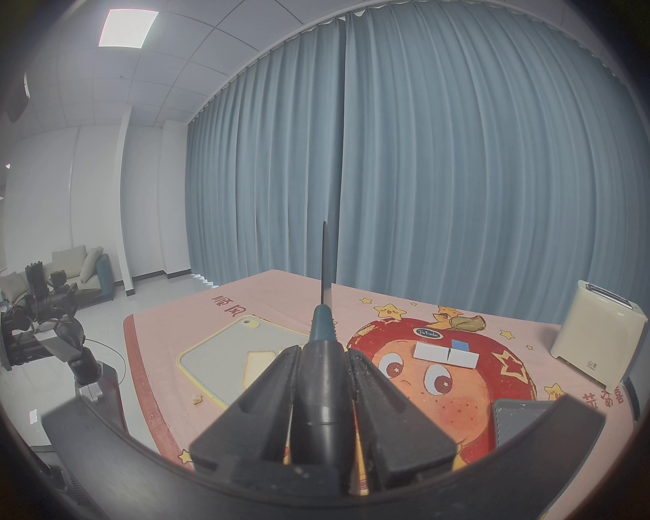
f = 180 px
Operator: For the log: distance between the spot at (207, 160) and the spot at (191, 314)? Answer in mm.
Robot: 2474 millimeters
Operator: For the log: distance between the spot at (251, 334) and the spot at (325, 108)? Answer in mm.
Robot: 1351 millimeters
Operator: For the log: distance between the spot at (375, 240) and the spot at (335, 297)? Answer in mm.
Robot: 589 millimeters
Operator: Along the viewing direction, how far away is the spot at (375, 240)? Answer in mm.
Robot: 993 millimeters
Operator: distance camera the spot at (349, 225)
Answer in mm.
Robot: 1050 millimeters
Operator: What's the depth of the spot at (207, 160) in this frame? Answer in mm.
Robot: 1908 millimeters
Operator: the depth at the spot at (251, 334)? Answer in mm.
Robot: 326 millimeters
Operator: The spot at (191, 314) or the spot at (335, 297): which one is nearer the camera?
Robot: the spot at (191, 314)
